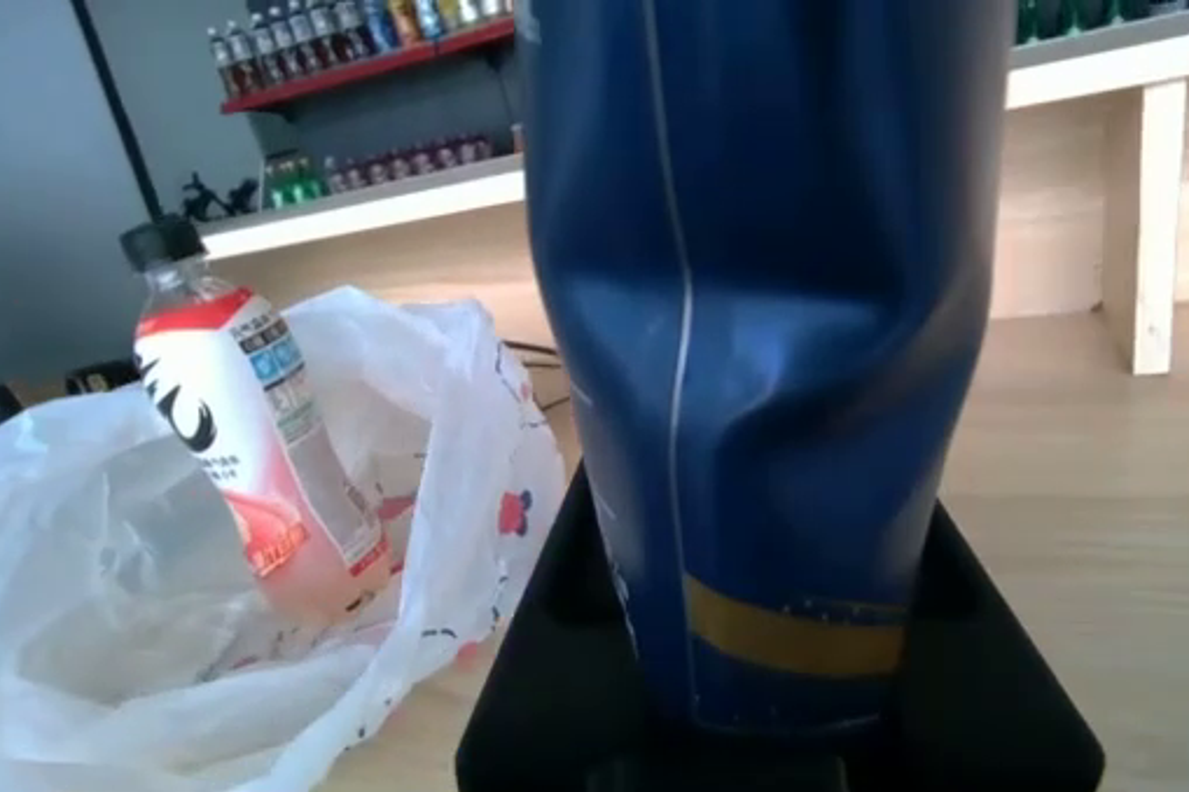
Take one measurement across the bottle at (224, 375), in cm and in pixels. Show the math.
Actual size ≈ 20.4 cm
Opposite edges: (150, 226), (344, 614)
Size in the image = √((344 - 150)² + (614 - 226)²) = 434 px
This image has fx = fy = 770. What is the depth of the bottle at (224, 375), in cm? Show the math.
Distance from the camera = focal length × actual size / size in the image = 770 × 20.4 / 434 = 36.2 cm
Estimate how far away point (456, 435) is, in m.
0.352
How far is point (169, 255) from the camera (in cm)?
33.2
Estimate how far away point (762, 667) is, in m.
0.063
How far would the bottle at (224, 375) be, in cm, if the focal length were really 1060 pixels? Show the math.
Distance from the camera = focal length × actual size / size in the image = 1060 × 20.4 / 434 = 49.8 cm
